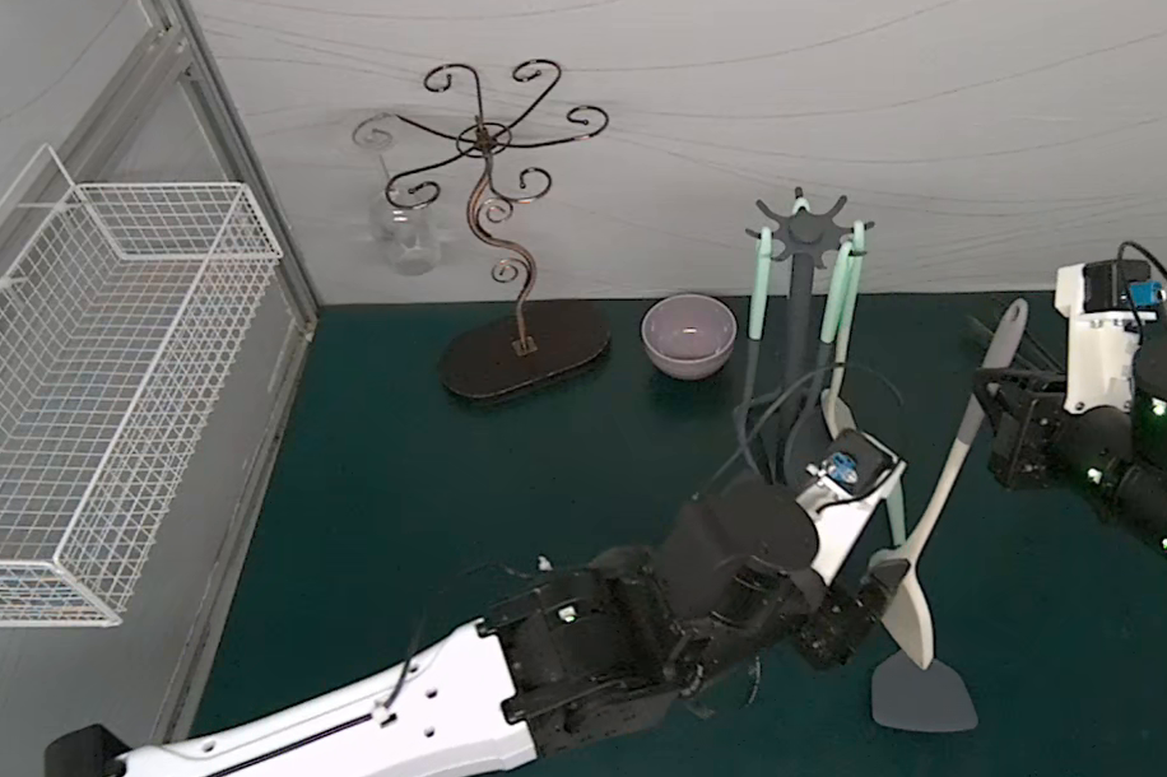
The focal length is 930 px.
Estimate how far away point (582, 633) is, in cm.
46.7
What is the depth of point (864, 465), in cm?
53.7
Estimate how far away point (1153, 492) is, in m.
0.50
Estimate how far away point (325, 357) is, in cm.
119.7
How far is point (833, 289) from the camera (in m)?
0.74
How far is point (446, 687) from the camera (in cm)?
44.7
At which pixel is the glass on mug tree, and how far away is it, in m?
(403, 227), 1.014 m
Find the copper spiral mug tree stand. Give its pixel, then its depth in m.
(516, 361), 1.148 m
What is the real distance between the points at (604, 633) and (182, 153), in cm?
82.5
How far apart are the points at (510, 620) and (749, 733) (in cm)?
47.5
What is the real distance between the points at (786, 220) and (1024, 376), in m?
0.24
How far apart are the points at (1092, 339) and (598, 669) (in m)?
0.35
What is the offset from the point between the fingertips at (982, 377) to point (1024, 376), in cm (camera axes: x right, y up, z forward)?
0.7, 0.0, -7.0
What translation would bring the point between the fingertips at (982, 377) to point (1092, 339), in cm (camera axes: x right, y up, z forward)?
3.7, 2.2, -10.2
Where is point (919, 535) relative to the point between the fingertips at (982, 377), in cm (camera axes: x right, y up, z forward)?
-3.3, -12.1, 5.6
